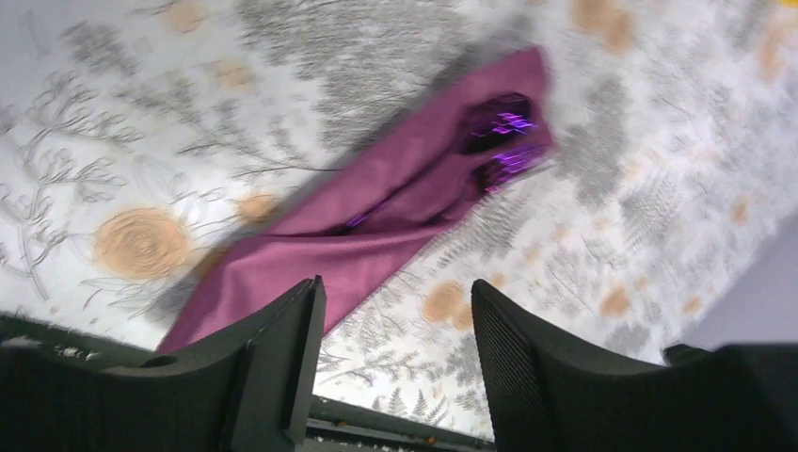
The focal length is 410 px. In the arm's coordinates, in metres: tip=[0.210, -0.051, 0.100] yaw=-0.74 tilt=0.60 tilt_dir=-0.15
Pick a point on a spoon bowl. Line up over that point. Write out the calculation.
Spoon bowl: at (497, 121)
Where the gripper would land: (313, 187)
Offset right in the image ≈ 0.107 m
Offset up in the image ≈ 0.025 m
Image right, in the arm's axes = (cos(yaw), sin(yaw)) = (cos(-0.74), sin(-0.74)) = (0.738, -0.674)
Image up, in the arm's axes = (-sin(yaw), cos(yaw)) = (0.674, 0.738)
Move = offset right × image right + offset up × image up = 0.107 × (0.738, -0.674) + 0.025 × (0.674, 0.738) = (0.096, -0.054) m
Goal = tip + move = (0.210, -0.051) + (0.096, -0.054) = (0.306, -0.105) m
Distance to move = √(0.096² + (-0.054)²) = 0.110 m
Lined up to begin with (within 0.02 m)? 0.110 ≥ 0.02, so no
